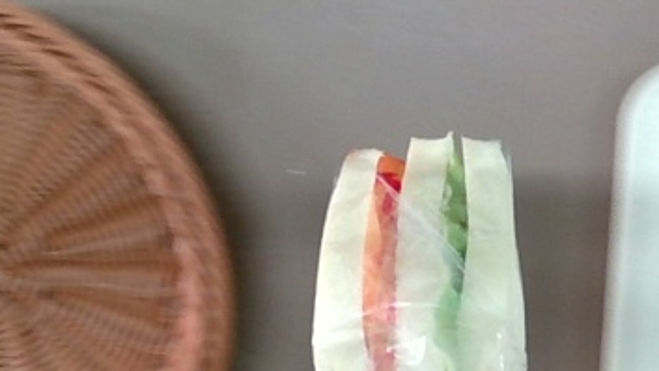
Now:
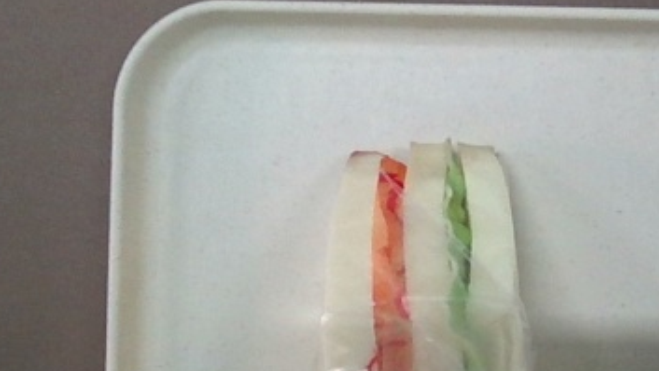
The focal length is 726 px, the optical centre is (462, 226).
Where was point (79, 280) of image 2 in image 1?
[577, 224]
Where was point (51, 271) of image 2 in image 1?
[560, 218]
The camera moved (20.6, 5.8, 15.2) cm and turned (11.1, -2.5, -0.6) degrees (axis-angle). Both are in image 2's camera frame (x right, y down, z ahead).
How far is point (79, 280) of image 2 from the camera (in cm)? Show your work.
Match in image 1: (577, 224)
Lens distortion: small
With the camera's turn undone = (577, 224) rotated by (-11.1, 2.5, 0.6) degrees = (612, 368)
Disparity in x = 612 − 79 = 533 px
Pixels from centre = 612 − 462 = 150 px
Depth = (focal length × move right − pixels from centre × move ahead) ÷ disparity = (726 × 20.6 − 150 × 15.2) ÷ 533 = (14955.6 − 2280) ÷ 533 = 12675.6 ÷ 533 = 23.8 cm
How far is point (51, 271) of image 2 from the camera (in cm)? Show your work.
Match in image 1: (560, 218)
Lens distortion: small
With the camera's turn undone = (560, 218) rotated by (-11.1, 2.5, 0.6) degrees = (594, 362)
Disparity in x = 594 − 51 = 543 px
Pixels from centre = 594 − 462 = 132 px
Depth = (focal length × move right − pixels from centre × move ahead) ÷ disparity = (726 × 20.6 − 132 × 15.2) ÷ 543 = (14955.6 − 2006.4) ÷ 543 = 12949.2 ÷ 543 = 23.8 cm
